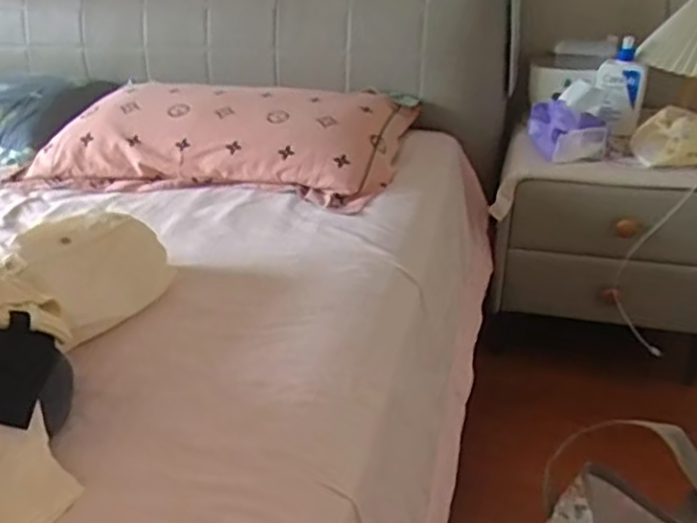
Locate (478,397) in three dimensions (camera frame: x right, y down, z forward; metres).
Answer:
(0.279, 0.292, 1.466)

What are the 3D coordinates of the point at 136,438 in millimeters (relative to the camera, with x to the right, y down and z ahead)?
(-205, 171, 636)

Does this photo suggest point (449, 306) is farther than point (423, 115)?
No

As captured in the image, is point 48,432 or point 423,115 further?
point 423,115

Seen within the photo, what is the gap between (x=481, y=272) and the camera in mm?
1279

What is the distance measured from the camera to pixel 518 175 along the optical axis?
123.4cm

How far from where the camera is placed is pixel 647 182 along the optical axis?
115.9cm

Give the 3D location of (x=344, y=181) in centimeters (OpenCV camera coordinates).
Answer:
(-0.7, -13.1, 110.0)

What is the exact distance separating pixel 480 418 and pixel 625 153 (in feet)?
1.72

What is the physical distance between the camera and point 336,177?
3.620ft

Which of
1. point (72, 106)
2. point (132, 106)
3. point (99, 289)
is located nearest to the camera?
point (99, 289)

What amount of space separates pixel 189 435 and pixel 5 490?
16.4 centimetres

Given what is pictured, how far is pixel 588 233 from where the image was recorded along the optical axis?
4.066 feet

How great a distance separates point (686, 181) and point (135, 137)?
94.7cm

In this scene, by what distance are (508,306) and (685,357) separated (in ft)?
1.09

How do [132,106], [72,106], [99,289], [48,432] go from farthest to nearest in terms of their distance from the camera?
[72,106] > [132,106] > [99,289] > [48,432]

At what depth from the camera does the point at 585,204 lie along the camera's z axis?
1.22 meters

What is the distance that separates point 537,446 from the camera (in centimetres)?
121.9

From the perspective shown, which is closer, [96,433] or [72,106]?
[96,433]

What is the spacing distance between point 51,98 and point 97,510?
1.08 metres

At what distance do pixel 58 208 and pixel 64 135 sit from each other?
0.19m

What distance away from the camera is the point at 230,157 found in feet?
3.76

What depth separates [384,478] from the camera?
2.327 ft
